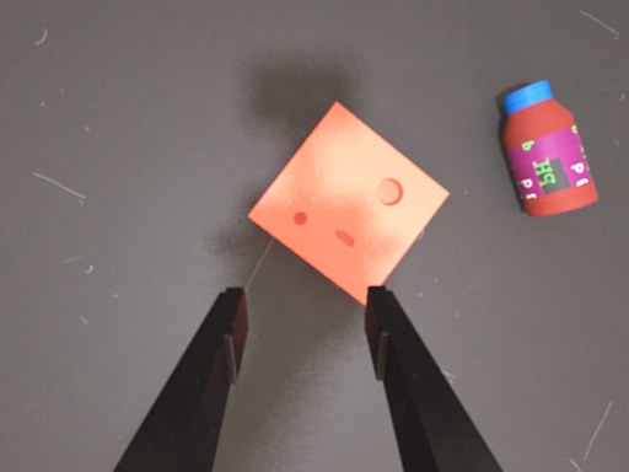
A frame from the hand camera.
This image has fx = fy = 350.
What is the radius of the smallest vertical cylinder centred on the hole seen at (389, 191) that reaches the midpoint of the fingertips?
9 centimetres
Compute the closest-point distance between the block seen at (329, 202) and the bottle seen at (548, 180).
6 centimetres
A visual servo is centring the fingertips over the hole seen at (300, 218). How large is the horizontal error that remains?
4 centimetres
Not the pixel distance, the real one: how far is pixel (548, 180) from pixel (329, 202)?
16 centimetres
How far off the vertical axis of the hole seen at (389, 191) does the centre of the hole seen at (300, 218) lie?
7 centimetres
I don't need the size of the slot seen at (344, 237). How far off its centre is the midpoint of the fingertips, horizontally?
4 centimetres
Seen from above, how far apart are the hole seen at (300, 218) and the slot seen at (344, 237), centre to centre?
3 centimetres
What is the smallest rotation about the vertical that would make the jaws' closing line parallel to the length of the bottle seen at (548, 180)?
71°
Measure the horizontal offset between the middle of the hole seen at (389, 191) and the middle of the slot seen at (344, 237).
5 centimetres
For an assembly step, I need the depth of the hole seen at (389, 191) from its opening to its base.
1 centimetre
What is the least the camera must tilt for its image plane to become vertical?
85°
